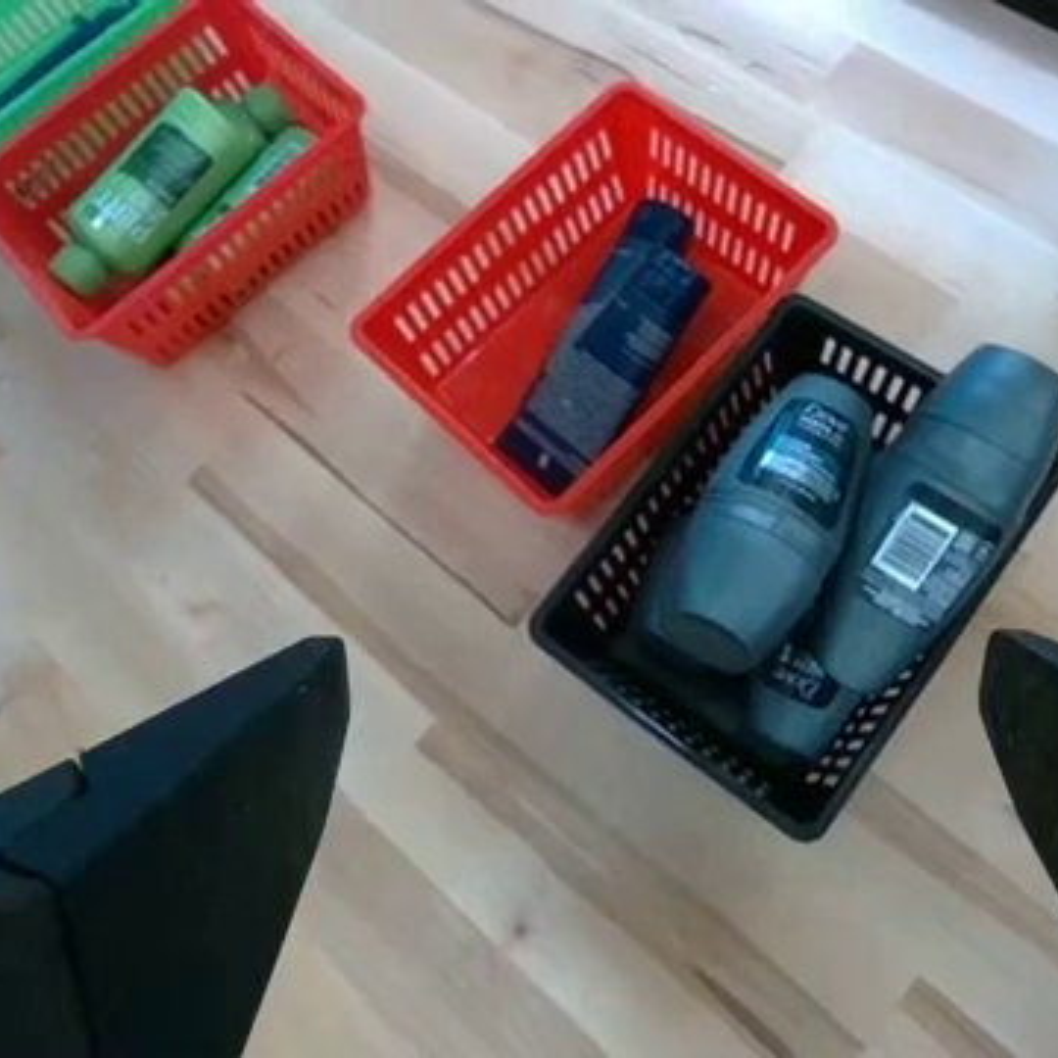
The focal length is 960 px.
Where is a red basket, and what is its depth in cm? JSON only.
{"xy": [221, 48], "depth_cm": 43.9}
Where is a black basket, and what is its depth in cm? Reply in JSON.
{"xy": [891, 377], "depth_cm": 33.2}
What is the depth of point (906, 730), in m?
0.334
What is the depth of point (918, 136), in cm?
41.3
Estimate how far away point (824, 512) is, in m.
0.281
